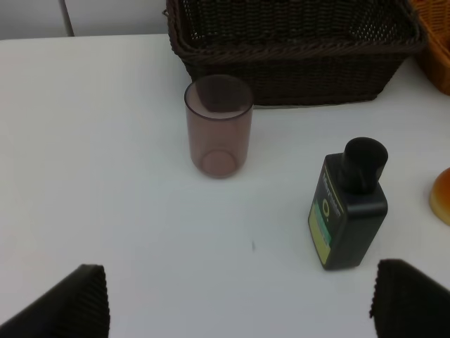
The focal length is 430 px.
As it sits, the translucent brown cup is 9.5 centimeters tall.
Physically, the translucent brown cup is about 10.9 centimeters in length.
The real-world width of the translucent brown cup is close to 6.2 centimeters.
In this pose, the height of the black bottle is 13.6 centimeters.
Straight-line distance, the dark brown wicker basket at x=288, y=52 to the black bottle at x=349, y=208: 20.7 centimeters.
